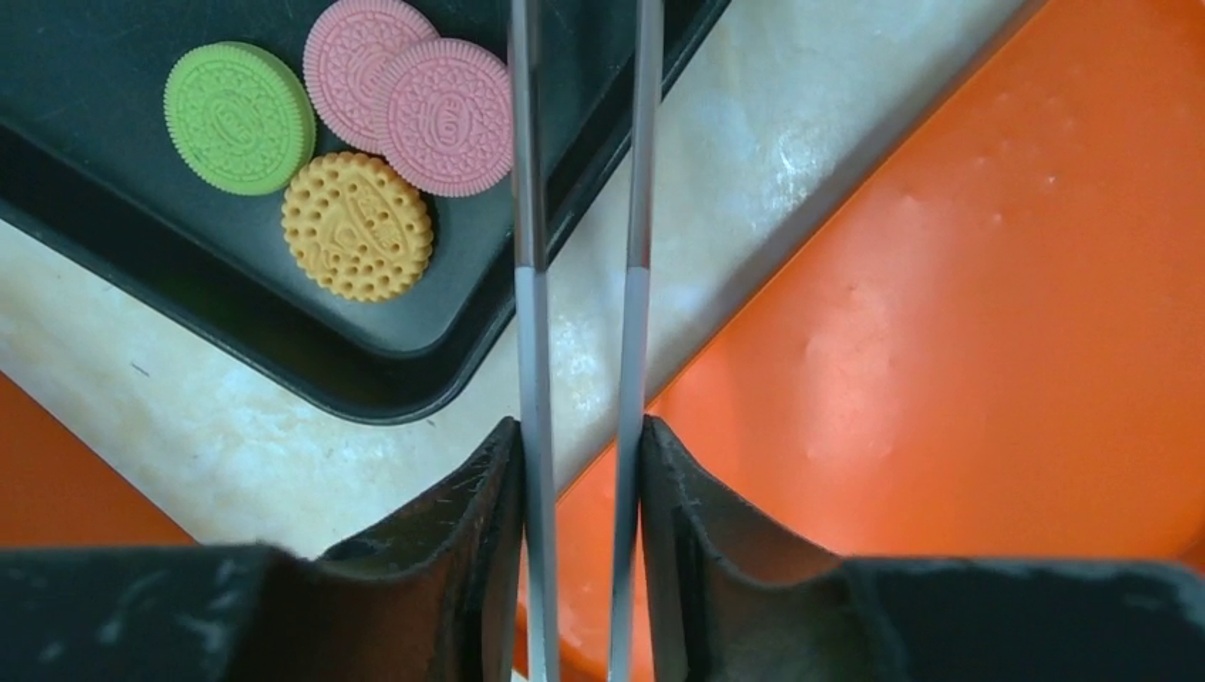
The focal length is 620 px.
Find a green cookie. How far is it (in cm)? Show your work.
Pixel: (236, 103)
Endpoints: (240, 43), (240, 193)
Size in the image = 193 - 43 = 150 px
Actual size ≈ 4.5 cm
Depth = focal length · actual size / size in the image = 620 · 4.5 / 150 = 18.6 cm
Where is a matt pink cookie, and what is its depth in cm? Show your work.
Pixel: (441, 112)
Endpoints: (440, 39), (444, 195)
Size in the image = √((444 - 440)² + (195 - 39)²) = 156 px
Actual size ≈ 4.4 cm
Depth = focal length · actual size / size in the image = 620 · 4.4 / 156 = 17.5 cm
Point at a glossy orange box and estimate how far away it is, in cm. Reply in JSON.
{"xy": [939, 398], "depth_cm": 21.7}
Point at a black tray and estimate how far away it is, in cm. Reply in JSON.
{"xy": [103, 192], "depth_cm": 20.5}
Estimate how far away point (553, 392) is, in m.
0.23
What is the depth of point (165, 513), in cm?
25.8
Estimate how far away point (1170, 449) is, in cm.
21.9
